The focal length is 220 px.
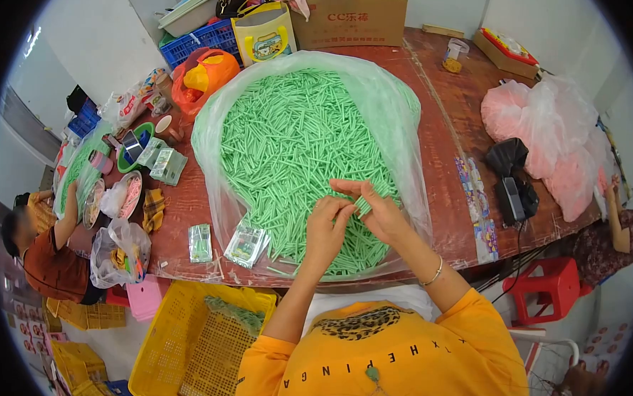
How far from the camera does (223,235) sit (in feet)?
1.68

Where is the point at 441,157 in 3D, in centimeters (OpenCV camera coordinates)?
(37.2, -12.2, 56.9)

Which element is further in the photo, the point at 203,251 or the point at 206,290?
the point at 206,290

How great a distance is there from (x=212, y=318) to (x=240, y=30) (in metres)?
1.17

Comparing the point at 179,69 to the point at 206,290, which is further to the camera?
the point at 206,290

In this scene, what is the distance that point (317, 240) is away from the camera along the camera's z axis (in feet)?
1.13

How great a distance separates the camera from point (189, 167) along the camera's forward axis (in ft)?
2.13

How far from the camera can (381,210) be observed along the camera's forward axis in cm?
34.3

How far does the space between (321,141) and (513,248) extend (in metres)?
0.65

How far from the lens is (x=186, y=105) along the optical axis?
65.2 cm

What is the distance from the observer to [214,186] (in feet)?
1.53

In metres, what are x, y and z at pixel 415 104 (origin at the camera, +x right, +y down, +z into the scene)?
(0.259, -0.249, 0.502)

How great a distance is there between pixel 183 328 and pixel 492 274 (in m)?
1.67

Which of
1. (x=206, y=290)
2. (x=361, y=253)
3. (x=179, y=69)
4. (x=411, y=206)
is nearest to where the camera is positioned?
(x=411, y=206)

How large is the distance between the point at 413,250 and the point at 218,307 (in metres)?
0.85

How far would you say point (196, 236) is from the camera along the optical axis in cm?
52.4

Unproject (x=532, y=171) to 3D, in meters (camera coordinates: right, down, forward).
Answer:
(0.769, -0.103, 0.486)

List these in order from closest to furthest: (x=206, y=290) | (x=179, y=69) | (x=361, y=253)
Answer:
(x=361, y=253) → (x=179, y=69) → (x=206, y=290)

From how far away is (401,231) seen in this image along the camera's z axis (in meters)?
0.35

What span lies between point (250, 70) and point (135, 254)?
63.1 cm

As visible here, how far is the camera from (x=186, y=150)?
0.69 meters

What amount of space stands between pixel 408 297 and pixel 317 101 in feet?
1.96
